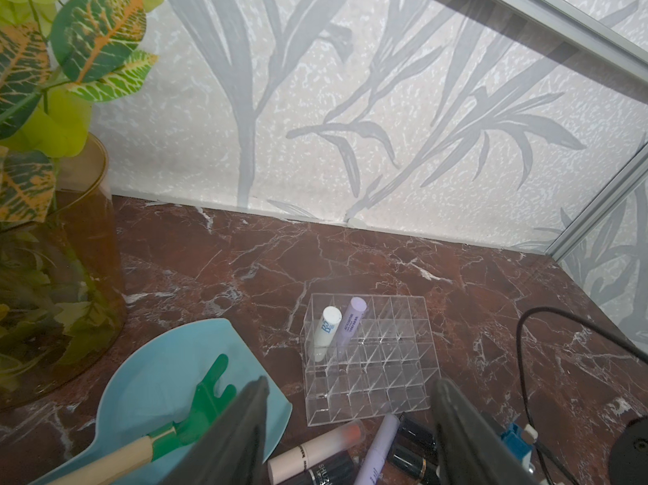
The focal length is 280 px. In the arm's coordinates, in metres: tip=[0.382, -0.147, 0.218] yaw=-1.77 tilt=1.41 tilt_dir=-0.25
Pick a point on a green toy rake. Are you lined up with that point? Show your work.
Green toy rake: at (207, 398)
Where the gripper would land if lowered vertically: below the picture
Offset right in the picture ~ -0.070 m
Offset up in the picture ~ 0.074 m
Picture right, in the arm's axes = (cos(yaw), sin(yaw)) = (cos(-1.77), sin(-1.77)) = (-0.198, -0.980)
Picture up, in the arm's axes = (-sin(yaw), cos(yaw)) = (0.980, -0.198)
Move = offset right * picture right + offset up * picture up = -0.070 * (-0.198, -0.980) + 0.074 * (0.980, -0.198) = (0.086, 0.054) m
Goal = tip + move = (0.382, -0.147) + (0.086, 0.054) = (0.468, -0.093) m
Distance to move = sqrt(0.086**2 + 0.054**2) = 0.102 m
Lined up (within 0.02 m)? 0.102 >= 0.02, so no
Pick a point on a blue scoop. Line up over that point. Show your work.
Blue scoop: at (168, 376)
Where the gripper would land if lowered vertically: below the picture
Offset right in the picture ~ -0.112 m
Offset up in the picture ~ 0.091 m
Picture right, in the arm's axes = (cos(yaw), sin(yaw)) = (cos(-1.77), sin(-1.77)) = (-0.198, -0.980)
Picture up, in the arm's axes = (-sin(yaw), cos(yaw)) = (0.980, -0.198)
Move = offset right * picture right + offset up * picture up = -0.112 * (-0.198, -0.980) + 0.091 * (0.980, -0.198) = (0.111, 0.092) m
Goal = tip + move = (0.382, -0.147) + (0.111, 0.092) = (0.493, -0.055) m
Distance to move = sqrt(0.111**2 + 0.092**2) = 0.144 m
Lined up already (within 0.02 m)? 0.144 >= 0.02, so no
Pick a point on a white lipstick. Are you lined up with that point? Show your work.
White lipstick: at (326, 334)
Where the gripper would land if lowered vertically: below the picture
Offset right in the picture ~ 0.022 m
Offset up in the picture ~ 0.118 m
Picture right, in the arm's axes = (cos(yaw), sin(yaw)) = (cos(-1.77), sin(-1.77)) = (-0.198, -0.980)
Picture up, in the arm's axes = (-sin(yaw), cos(yaw)) = (0.980, -0.198)
Move = offset right * picture right + offset up * picture up = 0.022 * (-0.198, -0.980) + 0.118 * (0.980, -0.198) = (0.111, -0.045) m
Goal = tip + move = (0.382, -0.147) + (0.111, -0.045) = (0.493, -0.192) m
Distance to move = sqrt(0.111**2 + (-0.045)**2) = 0.120 m
Lined up (within 0.02 m)? 0.120 >= 0.02, so no
